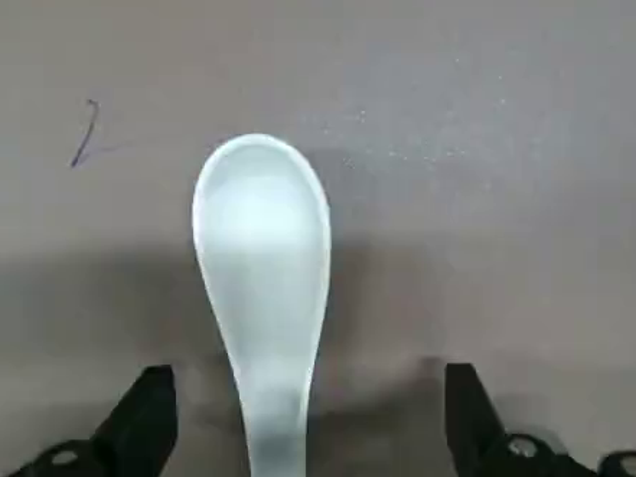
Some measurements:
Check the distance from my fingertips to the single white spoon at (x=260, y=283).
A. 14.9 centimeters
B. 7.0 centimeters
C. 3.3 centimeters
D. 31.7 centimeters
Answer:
C. 3.3 centimeters
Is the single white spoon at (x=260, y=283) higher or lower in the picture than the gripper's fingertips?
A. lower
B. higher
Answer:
B. higher
